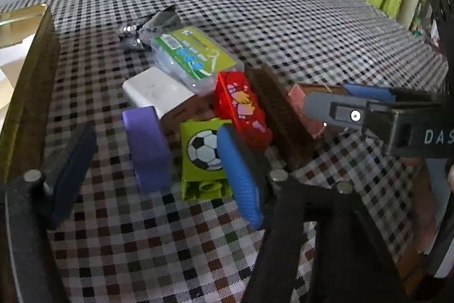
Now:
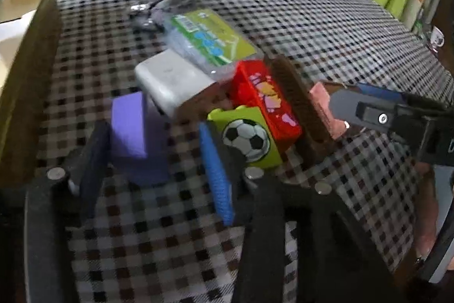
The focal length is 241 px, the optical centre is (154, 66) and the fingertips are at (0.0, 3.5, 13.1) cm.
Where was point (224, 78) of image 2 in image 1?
[205, 90]
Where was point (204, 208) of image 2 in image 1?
[185, 211]
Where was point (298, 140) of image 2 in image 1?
[274, 144]
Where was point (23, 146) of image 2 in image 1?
[27, 159]
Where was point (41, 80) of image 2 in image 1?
[43, 99]
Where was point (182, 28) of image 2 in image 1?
[166, 46]
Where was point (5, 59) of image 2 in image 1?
[10, 79]
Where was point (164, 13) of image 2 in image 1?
[150, 33]
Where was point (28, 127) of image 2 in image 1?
[32, 142]
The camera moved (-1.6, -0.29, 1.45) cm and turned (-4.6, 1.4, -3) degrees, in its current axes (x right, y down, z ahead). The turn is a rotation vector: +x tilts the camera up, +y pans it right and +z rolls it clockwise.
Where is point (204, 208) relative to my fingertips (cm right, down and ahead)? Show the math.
In image 1: (185, 211)
Lens distortion: too large to triangulate
Depth by eye ≈ 11.2 cm
Right of the camera ≈ 2.7 cm
Down from the camera ≈ 7.7 cm
From the fingertips = (right, down, depth) − fingertips = (2.7, 7.7, 11.2) − (0.0, 3.5, 13.1) = (2.7, 4.2, -1.9) cm
Between the fingers? no
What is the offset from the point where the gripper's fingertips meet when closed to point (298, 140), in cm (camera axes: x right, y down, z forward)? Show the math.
In image 1: (274, 144)
Lens distortion: too large to triangulate
Depth by eye ≈ 13.3 cm
Right of the camera ≈ 9.5 cm
Down from the camera ≈ 4.9 cm
From the fingertips = (right, down, depth) − fingertips = (9.5, 4.9, 13.3) − (0.0, 3.5, 13.1) = (9.5, 1.4, 0.2) cm
Between the fingers? no
